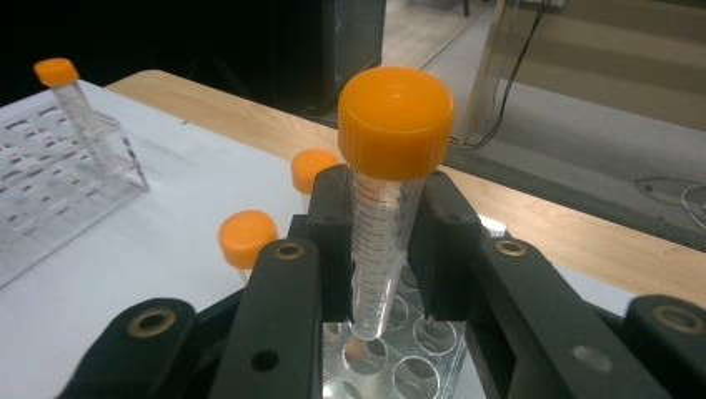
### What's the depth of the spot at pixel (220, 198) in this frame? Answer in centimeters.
32.8

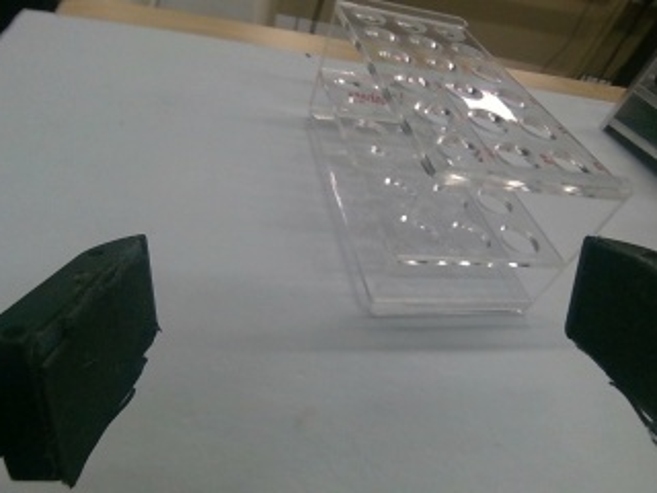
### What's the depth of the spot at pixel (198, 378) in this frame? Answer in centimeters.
14.5

